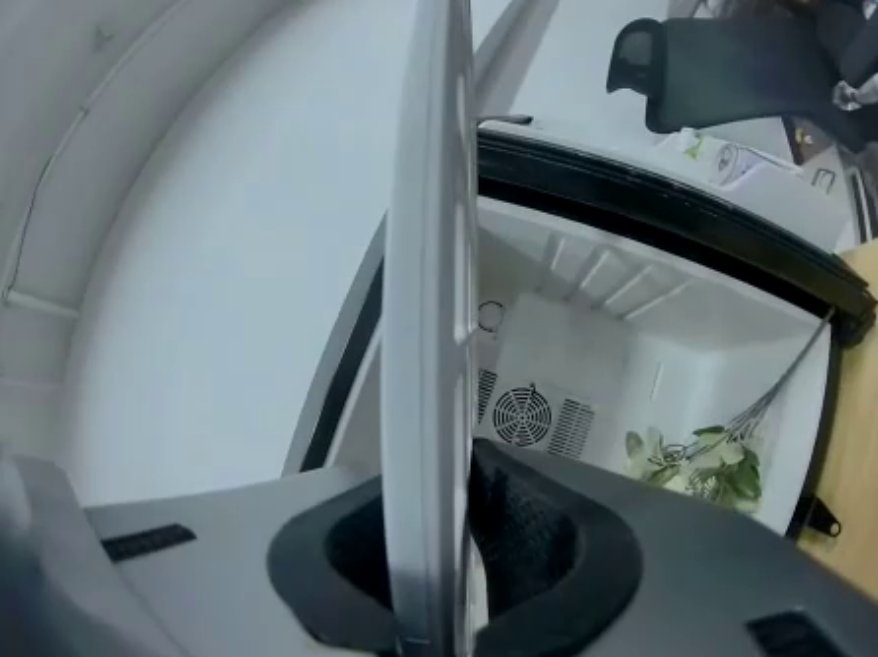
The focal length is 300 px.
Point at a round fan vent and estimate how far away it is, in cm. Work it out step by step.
Location: (524, 416)
Endpoints: (493, 416), (550, 416)
Span in pixels = 550 - 493 = 57 px
True span ≈ 8.1 cm
Distance from the camera = focal length × true span / span in pixels = 300 × 8.1 / 57 = 42.6 cm
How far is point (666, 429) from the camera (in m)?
0.382
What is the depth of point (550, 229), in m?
0.250
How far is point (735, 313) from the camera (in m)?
0.252
